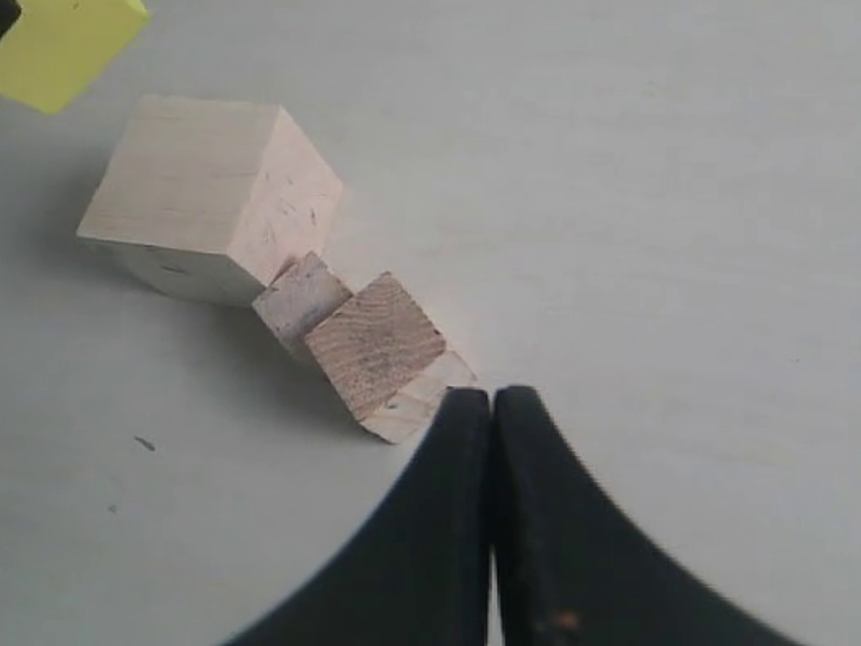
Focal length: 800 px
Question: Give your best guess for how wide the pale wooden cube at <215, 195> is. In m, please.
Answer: Best guess: 0.109 meters.

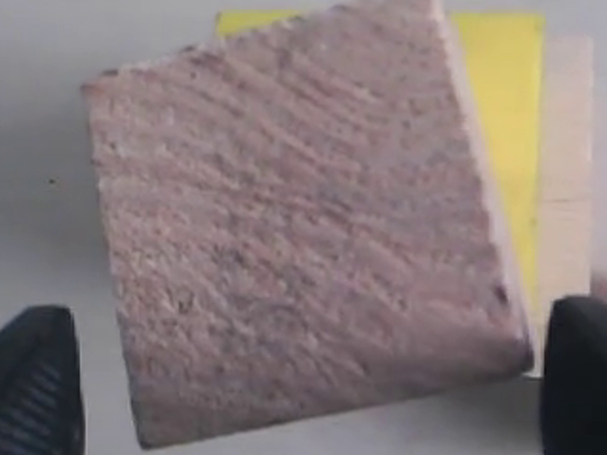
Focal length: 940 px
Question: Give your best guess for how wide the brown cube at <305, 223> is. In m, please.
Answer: Best guess: 0.050 meters.

